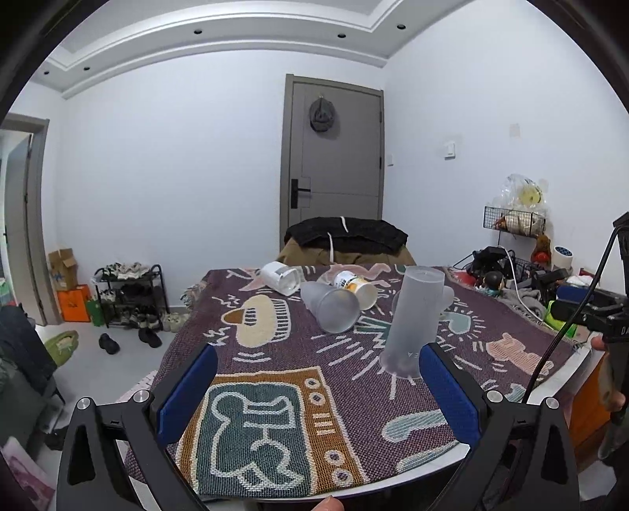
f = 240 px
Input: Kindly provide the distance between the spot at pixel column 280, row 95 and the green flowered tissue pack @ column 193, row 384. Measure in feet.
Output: Can't see any green flowered tissue pack.
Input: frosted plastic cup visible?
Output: Yep.
